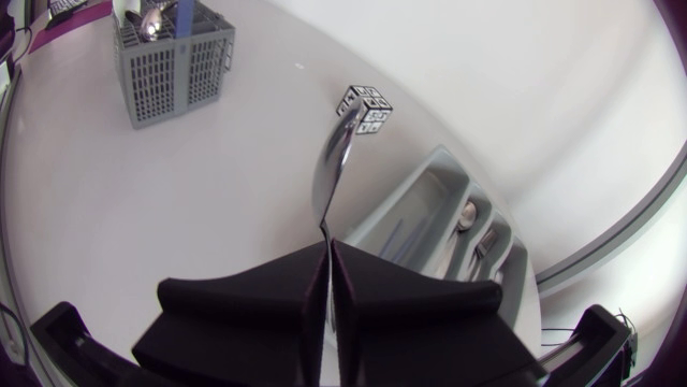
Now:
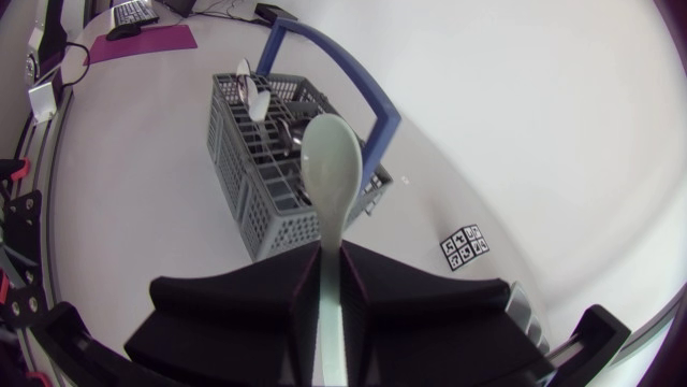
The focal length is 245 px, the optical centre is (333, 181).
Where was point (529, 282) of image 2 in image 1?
[475, 167]
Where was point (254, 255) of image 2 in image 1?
[131, 118]
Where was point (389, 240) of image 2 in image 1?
[269, 105]
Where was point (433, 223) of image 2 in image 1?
[329, 96]
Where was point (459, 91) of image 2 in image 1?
out of view
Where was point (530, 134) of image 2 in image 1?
[440, 16]
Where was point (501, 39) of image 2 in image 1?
out of view
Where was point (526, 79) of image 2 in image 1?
out of view
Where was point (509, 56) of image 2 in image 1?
out of view
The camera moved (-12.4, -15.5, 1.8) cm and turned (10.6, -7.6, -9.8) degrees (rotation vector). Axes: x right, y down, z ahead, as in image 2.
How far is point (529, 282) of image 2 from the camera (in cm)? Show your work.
Same point in image 1: (475, 167)
Lens distortion: too large to triangulate
Estimated depth ≈ 48.6 cm
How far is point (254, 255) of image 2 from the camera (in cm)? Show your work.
Same point in image 1: (131, 118)
Lens distortion: too large to triangulate
Estimated depth ≈ 25.0 cm
